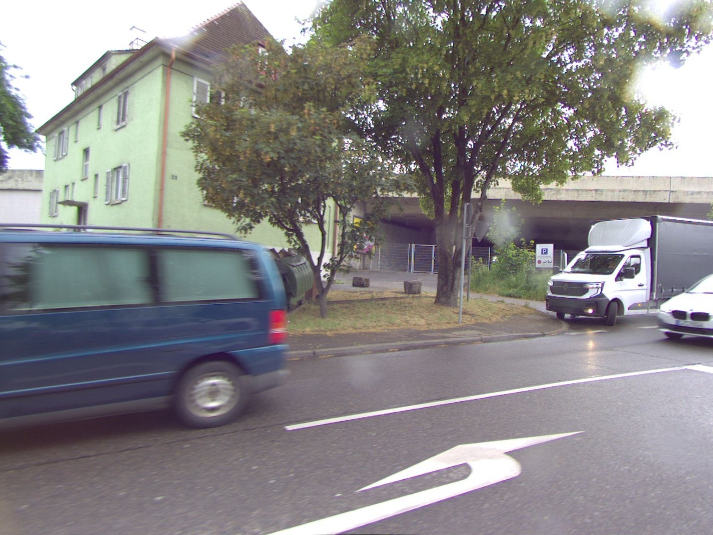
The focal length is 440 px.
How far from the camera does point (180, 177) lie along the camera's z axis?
15.6 m

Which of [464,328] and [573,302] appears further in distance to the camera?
[573,302]

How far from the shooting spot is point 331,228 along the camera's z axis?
20833 millimetres

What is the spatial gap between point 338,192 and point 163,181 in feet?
25.8

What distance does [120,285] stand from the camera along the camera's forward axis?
402 cm

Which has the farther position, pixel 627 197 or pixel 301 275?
pixel 627 197

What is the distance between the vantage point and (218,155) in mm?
9324

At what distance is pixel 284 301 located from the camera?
473 cm

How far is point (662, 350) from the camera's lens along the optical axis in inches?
313

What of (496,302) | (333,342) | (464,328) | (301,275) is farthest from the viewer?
(496,302)

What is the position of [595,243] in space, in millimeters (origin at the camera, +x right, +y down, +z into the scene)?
(7696, -745, 13894)

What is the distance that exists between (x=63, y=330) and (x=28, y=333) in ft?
0.76

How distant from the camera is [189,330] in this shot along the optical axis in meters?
4.21

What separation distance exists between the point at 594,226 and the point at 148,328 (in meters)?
14.6

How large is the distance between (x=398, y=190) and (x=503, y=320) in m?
4.44

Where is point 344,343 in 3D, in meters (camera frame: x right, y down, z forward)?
(-0.23, 1.38, 8.35)

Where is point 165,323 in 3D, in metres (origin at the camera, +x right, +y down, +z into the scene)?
(-1.76, 0.50, 4.12)

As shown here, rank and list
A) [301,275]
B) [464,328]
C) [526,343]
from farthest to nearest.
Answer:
[464,328] → [526,343] → [301,275]

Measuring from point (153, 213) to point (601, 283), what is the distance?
14317 millimetres

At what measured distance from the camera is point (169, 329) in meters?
4.16

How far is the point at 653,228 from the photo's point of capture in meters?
13.3

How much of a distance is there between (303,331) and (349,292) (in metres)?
9.75

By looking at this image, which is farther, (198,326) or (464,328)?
(464,328)
